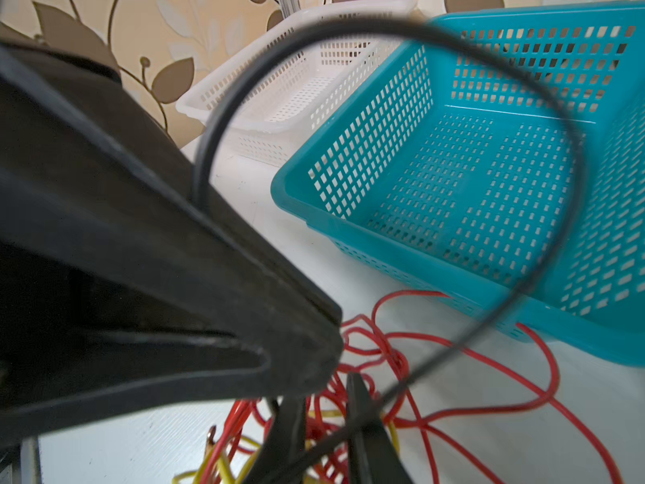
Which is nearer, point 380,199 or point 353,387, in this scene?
point 353,387

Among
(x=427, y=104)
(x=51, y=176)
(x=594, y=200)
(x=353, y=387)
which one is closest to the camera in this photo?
(x=51, y=176)

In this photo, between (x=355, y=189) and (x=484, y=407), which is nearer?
(x=484, y=407)

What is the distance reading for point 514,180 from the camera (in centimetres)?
29.9

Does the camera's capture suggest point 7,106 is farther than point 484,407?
No

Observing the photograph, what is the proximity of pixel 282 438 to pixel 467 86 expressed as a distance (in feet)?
1.463

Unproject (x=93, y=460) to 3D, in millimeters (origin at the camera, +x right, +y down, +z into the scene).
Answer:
(-207, 185, 252)

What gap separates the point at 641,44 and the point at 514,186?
166 mm

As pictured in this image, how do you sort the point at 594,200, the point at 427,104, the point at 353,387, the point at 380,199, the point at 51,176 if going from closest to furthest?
the point at 51,176 < the point at 353,387 < the point at 594,200 < the point at 380,199 < the point at 427,104

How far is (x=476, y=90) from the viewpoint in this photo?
1.206 ft

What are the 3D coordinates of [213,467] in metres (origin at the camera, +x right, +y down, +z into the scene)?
(-0.056, 0.108, 0.143)

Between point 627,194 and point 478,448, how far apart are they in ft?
0.672

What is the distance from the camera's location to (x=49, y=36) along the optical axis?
0.428 m

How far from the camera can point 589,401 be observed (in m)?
0.185

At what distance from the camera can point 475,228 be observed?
0.280m

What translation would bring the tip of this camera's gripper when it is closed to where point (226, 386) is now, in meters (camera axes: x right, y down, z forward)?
(-0.021, -0.018, -0.035)

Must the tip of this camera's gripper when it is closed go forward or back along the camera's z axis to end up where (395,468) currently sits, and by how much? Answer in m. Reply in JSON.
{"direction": "back", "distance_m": 0.034}

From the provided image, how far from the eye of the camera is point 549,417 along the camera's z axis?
0.187m

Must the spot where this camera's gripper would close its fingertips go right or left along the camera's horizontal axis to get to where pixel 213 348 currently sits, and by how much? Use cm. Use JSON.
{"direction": "left", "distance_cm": 2.4}

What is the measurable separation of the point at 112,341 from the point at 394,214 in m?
0.291

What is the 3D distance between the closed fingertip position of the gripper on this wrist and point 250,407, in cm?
11.5

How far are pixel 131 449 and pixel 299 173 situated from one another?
10.90 inches

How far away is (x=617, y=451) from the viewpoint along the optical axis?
0.170m

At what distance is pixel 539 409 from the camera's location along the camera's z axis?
7.49 inches

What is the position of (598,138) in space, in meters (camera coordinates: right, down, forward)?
(0.308, -0.109, 0.297)

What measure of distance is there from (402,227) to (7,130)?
297 millimetres

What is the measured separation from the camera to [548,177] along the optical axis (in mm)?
291
